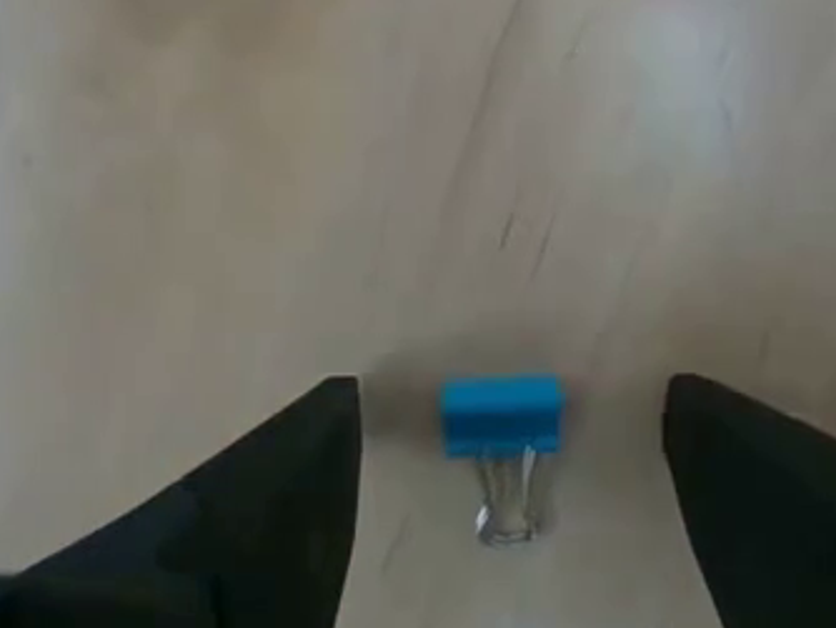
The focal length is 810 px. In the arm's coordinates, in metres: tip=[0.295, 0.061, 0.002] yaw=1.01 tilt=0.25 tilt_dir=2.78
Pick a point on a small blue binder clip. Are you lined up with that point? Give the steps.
Small blue binder clip: at (504, 414)
Spot straight below the gripper: (518, 408)
Error right in the picture ≈ -0.002 m
Error up in the picture ≈ 0.001 m
Picture right, in the arm's axes = (cos(yaw), sin(yaw)) = (cos(1.01), sin(1.01)) = (0.532, 0.847)
Picture up, in the arm's axes = (-sin(yaw), cos(yaw)) = (-0.847, 0.532)
Move = error right × picture right + error up × picture up = -0.002 × (0.532, 0.847) + 0.001 × (-0.847, 0.532) = (-0.002, -0.001) m
Target = tip + move = (0.295, 0.061) + (-0.002, -0.001) = (0.293, 0.060) m
Distance to move = √((-0.002)² + (-0.001)²) = 0.002 m
Lined up (within 0.02 m)? 0.002 < 0.02, so yes
